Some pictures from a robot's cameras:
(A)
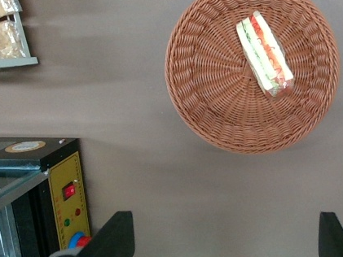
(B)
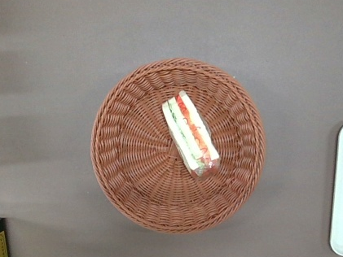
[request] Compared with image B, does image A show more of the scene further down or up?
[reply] down
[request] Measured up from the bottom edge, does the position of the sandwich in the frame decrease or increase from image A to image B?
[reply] decrease
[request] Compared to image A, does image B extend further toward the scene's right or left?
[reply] right
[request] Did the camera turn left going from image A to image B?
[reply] no
